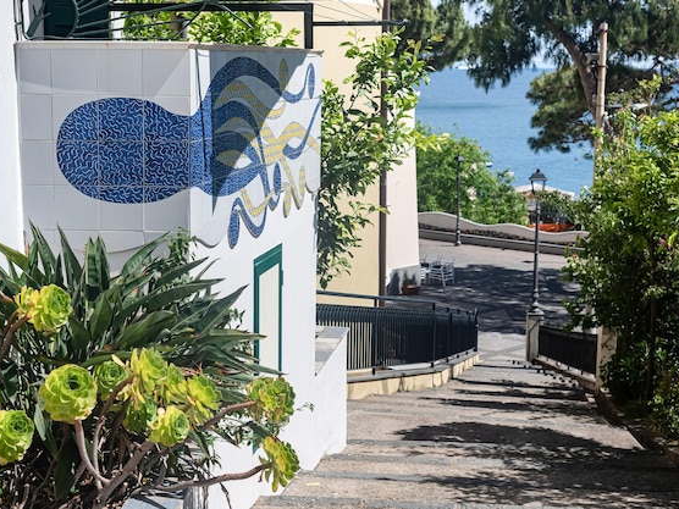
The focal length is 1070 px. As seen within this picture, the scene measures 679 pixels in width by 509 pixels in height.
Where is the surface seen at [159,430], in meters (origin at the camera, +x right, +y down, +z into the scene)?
(-0.58, 0.57, 3.47)

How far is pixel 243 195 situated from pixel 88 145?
4.99ft

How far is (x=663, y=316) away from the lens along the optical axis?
13977 millimetres

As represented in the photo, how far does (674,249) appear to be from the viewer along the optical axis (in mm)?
13423

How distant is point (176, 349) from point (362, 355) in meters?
11.5

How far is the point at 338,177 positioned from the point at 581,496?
16.4 feet

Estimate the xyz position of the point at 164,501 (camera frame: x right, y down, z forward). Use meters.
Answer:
(-0.73, 1.02, 4.44)

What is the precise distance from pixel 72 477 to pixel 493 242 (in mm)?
36573

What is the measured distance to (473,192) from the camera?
45200mm

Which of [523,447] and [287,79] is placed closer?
[287,79]

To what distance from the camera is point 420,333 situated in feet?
57.2

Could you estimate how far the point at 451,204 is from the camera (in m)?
43.1

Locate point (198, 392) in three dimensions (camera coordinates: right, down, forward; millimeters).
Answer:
(-466, 456, 3540)

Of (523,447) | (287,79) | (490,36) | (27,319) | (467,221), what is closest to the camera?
(27,319)

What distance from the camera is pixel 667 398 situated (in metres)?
12.7

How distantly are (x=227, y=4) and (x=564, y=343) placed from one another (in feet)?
47.6

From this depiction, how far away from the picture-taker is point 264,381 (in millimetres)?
4077

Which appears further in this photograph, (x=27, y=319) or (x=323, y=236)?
(x=323, y=236)

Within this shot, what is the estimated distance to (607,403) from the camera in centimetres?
1496

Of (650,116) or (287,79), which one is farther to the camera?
(650,116)

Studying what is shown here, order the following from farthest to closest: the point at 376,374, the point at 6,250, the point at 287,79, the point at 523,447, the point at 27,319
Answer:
the point at 376,374 → the point at 523,447 → the point at 287,79 → the point at 6,250 → the point at 27,319

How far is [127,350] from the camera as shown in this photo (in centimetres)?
416

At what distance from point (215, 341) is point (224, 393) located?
0.23 m
